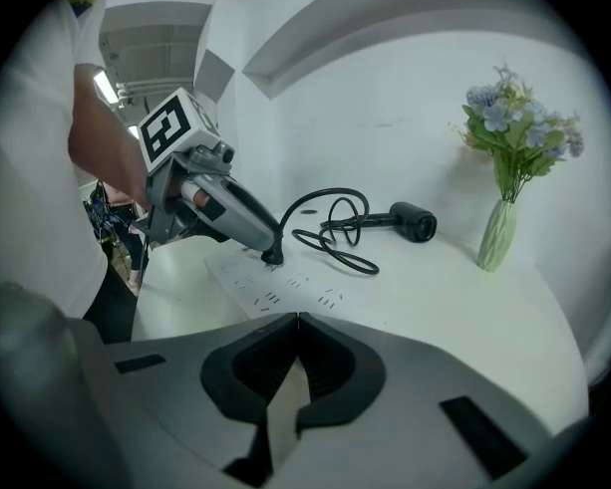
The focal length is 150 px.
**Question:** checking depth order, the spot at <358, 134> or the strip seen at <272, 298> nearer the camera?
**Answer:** The strip seen at <272, 298>.

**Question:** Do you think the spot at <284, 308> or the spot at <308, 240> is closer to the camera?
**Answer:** The spot at <284, 308>.

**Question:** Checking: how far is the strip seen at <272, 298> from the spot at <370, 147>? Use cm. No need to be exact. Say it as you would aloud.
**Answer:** Forty-nine centimetres.

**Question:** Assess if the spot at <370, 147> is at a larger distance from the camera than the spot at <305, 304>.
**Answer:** Yep.

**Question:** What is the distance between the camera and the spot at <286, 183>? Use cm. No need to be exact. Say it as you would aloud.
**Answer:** Seventy-four centimetres.

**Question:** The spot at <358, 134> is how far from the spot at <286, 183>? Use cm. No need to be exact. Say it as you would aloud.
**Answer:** Forty-three centimetres.

